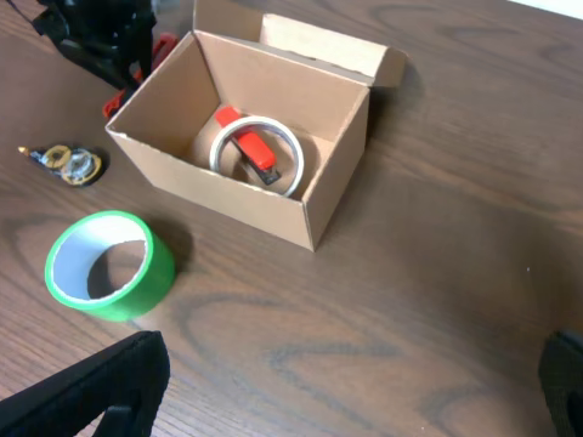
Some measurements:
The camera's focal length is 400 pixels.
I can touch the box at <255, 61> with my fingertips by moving 10 centimeters left, 5 centimeters up and 35 centimeters forward.
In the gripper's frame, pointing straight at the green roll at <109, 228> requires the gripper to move down.
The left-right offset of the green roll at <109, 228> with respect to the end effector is 23 centimeters left.
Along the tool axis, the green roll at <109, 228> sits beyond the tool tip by 26 centimeters.
